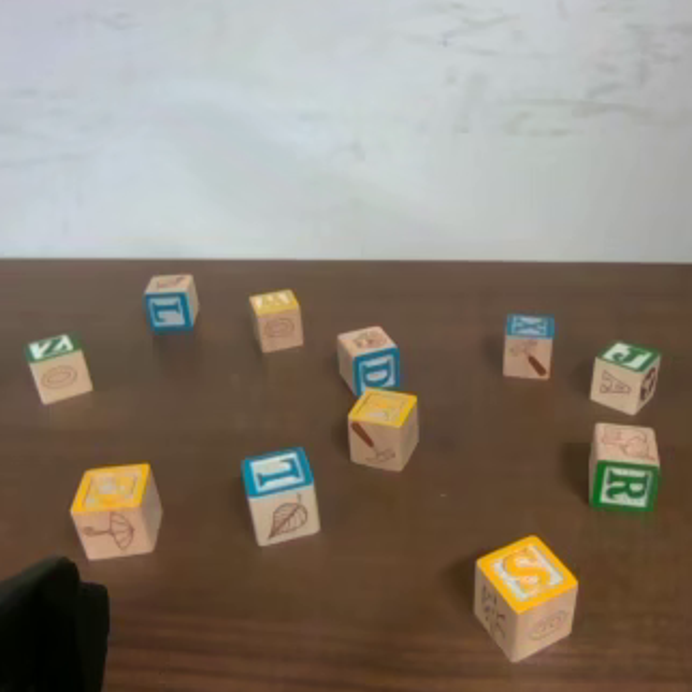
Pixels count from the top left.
Is the green R-sided cube near (622, 476) on the left or right of the gripper as seen in the photo?
=> Right!
Is the W-sided cube near (278, 480) on the left or right of the gripper as seen in the photo?
=> Left!
How far must I push the gripper forward so the fingertips line up with the W-sided cube near (278, 480)?
=> Roughly 19.3 centimeters.
Compute the distance along the gripper's forward axis from the finger tips to the green R-sided cube near (622, 476).
=> 20.9 centimeters or so.
